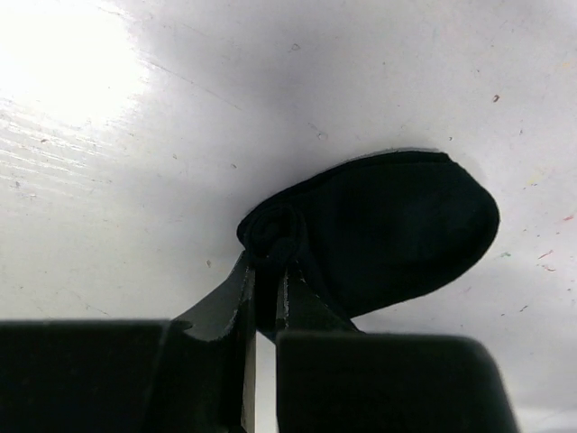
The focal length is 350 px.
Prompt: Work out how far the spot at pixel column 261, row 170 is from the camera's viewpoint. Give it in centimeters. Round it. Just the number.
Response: 14

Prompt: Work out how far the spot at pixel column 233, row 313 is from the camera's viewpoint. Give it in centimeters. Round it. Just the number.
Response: 8

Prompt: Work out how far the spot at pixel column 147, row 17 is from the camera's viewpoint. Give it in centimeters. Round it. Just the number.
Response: 10

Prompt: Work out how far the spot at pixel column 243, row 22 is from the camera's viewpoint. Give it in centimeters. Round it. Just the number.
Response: 11

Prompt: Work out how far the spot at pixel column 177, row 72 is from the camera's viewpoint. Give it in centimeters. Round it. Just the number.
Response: 11

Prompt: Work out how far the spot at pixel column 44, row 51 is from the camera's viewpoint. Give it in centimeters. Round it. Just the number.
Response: 10

